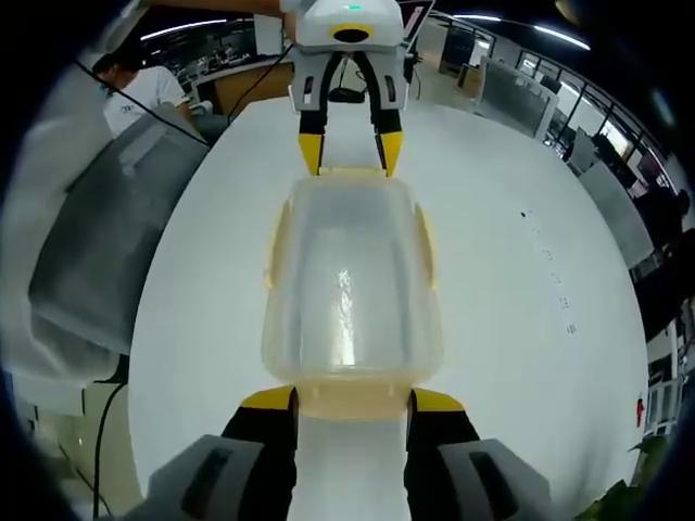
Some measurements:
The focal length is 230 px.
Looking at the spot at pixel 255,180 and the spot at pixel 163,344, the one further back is the spot at pixel 255,180.
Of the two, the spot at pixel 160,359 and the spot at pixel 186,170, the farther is the spot at pixel 186,170.
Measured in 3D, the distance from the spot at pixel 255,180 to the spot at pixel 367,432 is 14 inches.
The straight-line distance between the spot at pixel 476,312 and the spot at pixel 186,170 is 21 inches.
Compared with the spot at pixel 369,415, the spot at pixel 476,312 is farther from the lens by 4 inches.
